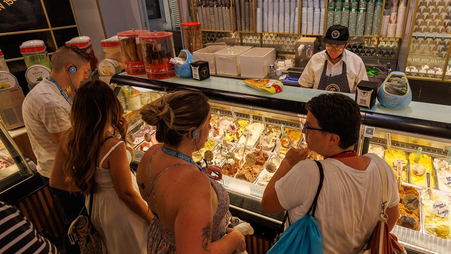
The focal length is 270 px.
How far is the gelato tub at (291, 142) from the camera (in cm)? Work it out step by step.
Opposite edges: (285, 127), (285, 153)
Actual size ≈ 28.0 cm
Size in the image = 153 − 127 = 26 px
Distance = focal length × actual size / size in the image = 270 × 28.0 / 26 = 290.8 cm
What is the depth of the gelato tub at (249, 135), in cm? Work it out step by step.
Opposite edges: (259, 122), (244, 146)
Actual size ≈ 31.4 cm
Size in the image = √((259 − 244)² + (146 − 122)²) = 28 px
Distance = focal length × actual size / size in the image = 270 × 31.4 / 28 = 302.8 cm
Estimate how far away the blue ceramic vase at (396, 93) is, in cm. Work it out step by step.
Opposite edges: (394, 71), (394, 109)
Actual size ≈ 28.3 cm
Size in the image = 109 − 71 = 38 px
Distance = focal length × actual size / size in the image = 270 × 28.3 / 38 = 201.1 cm
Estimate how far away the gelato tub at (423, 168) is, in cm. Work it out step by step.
Opposite edges: (422, 153), (422, 186)
Actual size ≈ 30.2 cm
Size in the image = 186 − 153 = 33 px
Distance = focal length × actual size / size in the image = 270 × 30.2 / 33 = 247.1 cm
